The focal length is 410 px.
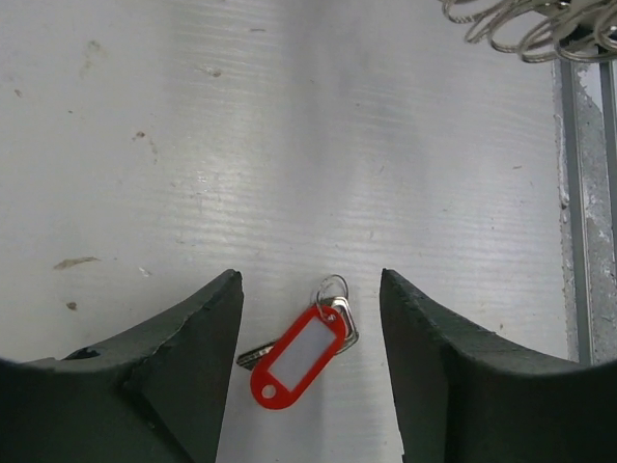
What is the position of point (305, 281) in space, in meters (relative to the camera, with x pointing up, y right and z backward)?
(-0.022, -0.001, -0.178)

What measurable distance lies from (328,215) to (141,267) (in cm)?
8.1

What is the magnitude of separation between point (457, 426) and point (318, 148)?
0.138 metres

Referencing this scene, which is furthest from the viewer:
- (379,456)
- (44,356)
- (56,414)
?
(379,456)

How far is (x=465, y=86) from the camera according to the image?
21.1 cm

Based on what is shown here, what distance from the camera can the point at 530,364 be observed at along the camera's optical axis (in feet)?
0.215

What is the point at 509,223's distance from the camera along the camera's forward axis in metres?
0.208

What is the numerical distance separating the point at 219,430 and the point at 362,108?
0.149 m

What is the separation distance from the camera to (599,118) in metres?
0.239

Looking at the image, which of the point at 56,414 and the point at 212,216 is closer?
the point at 56,414

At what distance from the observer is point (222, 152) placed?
17.6 cm

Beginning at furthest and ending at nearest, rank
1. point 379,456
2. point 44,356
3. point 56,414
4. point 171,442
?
1. point 379,456
2. point 44,356
3. point 171,442
4. point 56,414

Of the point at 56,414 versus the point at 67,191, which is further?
the point at 67,191

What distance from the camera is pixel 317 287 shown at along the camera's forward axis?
179mm

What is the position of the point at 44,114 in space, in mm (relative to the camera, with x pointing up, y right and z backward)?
(46, -105, -160)

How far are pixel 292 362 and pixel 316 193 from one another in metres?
0.074

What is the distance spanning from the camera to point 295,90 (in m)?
0.187

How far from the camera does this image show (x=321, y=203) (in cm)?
18.4

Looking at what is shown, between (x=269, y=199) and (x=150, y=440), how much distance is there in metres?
0.120

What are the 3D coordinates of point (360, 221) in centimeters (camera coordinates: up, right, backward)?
(0.5, 2.4, -18.7)

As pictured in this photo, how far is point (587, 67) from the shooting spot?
0.242 m

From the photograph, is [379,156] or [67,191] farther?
[379,156]

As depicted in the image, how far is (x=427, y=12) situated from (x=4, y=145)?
0.205 meters
